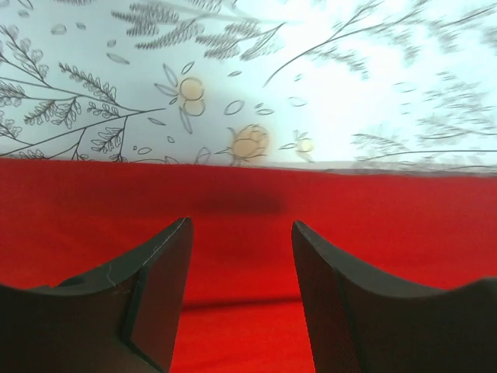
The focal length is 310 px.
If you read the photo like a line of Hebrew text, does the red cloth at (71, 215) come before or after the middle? After
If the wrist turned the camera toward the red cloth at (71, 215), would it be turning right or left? Left
